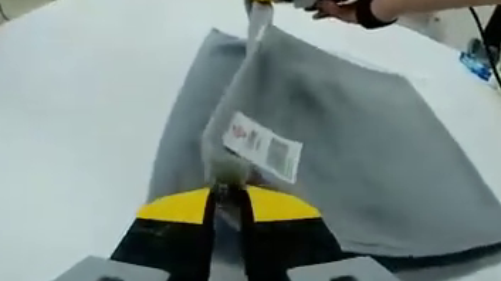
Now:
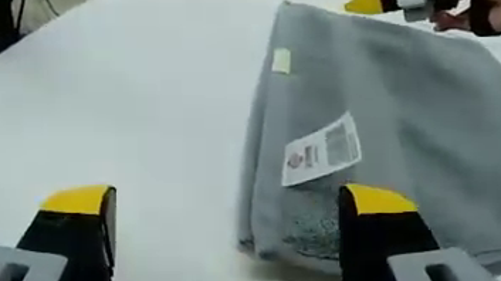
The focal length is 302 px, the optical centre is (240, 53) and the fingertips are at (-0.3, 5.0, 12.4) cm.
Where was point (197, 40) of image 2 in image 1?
[129, 58]
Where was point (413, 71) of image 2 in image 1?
[328, 95]
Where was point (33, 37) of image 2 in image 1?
out of view
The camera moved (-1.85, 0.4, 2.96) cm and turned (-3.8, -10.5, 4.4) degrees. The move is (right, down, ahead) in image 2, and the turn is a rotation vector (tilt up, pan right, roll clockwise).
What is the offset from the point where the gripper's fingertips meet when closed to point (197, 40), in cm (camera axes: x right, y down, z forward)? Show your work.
In image 1: (129, 58)
Lens distortion: small
Without the rotation = (129, 58) rotated by (3.8, 10.5, -4.4) degrees = (188, 44)
Parallax in x = 188 − 197 = -9 px, too small to triangulate
Depth by eye ≈ 29.4 cm
Right of the camera = (x − centre x) × depth ÷ focal length = (197 − 240) × 29.4 ÷ 302 = -4.2 cm
Down from the camera = (y − centre y) × depth ÷ focal length = (40 − 53) × 29.4 ÷ 302 = -1.3 cm
From the fingertips = (right, down, depth) − fingertips = (-4.2, -1.3, 29.4) − (-0.3, 5.0, 12.4) = (-3.9, -6.3, 17.0) cm
Would closing now pinch that exact spot? no
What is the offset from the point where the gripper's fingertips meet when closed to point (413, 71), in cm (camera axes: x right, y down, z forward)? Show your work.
In image 1: (328, 95)
Lens distortion: too large to triangulate
Depth by eye ≈ 29.5 cm
Right of the camera ≈ 19.2 cm
Down from the camera ≈ 2.1 cm
From the fingertips = (right, down, depth) − fingertips = (19.2, 2.1, 29.5) − (-0.3, 5.0, 12.4) = (19.5, -2.9, 17.1) cm
Would closing now pinch that exact spot? no
